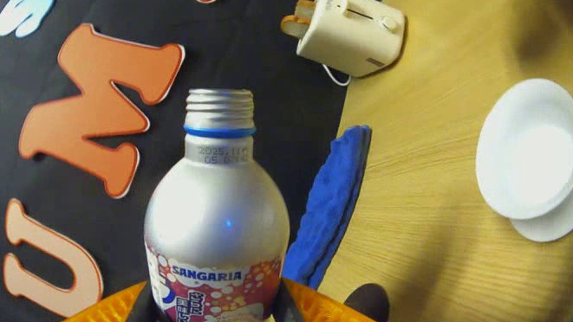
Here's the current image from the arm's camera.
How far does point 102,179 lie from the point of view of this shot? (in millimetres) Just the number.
445
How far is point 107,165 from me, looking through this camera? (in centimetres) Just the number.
44.8
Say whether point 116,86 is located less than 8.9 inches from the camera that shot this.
No.
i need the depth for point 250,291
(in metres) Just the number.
0.098
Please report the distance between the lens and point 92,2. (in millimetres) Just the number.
437
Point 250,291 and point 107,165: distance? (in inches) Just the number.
19.0
